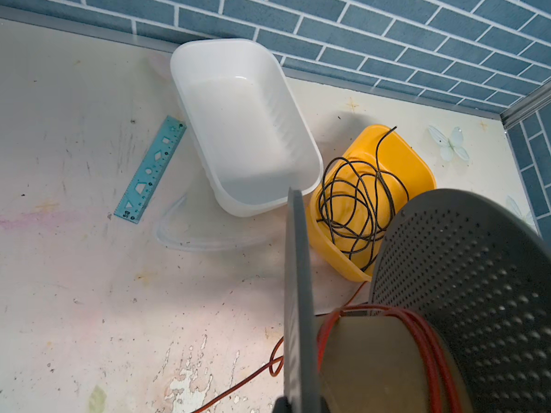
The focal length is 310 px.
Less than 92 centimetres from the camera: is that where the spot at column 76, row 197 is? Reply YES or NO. YES
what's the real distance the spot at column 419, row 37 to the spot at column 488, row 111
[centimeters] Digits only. 37.3
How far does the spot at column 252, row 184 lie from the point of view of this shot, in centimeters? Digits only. 48.4
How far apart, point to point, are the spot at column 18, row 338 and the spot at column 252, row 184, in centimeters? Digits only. 31.8
